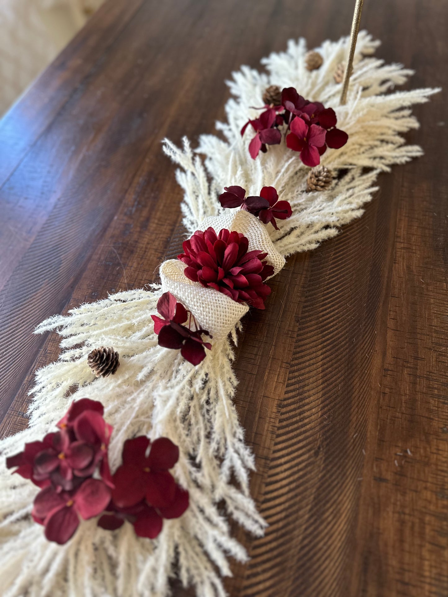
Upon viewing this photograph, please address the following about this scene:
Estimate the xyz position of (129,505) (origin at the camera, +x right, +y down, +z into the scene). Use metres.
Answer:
(-0.09, 0.20, 0.42)

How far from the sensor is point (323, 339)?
1.85 feet

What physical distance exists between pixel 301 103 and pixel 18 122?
542mm

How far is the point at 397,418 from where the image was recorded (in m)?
0.51

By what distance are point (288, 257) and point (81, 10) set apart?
5.50 feet

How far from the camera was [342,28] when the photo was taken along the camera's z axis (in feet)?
3.26

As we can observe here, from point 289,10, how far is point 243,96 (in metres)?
0.39

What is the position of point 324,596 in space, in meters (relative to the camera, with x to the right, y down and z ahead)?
(0.10, 0.29, 0.42)

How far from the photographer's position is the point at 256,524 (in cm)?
45

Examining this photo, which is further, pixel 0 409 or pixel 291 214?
pixel 291 214

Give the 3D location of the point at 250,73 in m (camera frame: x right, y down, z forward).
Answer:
(0.05, -0.46, 0.89)

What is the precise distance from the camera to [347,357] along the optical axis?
0.55 m

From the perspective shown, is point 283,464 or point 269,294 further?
point 269,294

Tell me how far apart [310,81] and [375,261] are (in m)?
0.41

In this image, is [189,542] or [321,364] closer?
[189,542]

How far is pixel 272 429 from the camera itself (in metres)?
0.50

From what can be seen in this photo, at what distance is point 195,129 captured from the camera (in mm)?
818

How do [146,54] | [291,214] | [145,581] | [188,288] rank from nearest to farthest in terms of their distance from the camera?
[145,581] < [188,288] < [291,214] < [146,54]

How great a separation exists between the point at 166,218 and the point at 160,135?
0.70 feet

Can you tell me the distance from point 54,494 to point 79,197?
488 mm

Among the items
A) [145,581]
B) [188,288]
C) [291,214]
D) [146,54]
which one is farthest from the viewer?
[146,54]

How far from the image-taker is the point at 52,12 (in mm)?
1563

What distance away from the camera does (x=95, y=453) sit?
0.43m
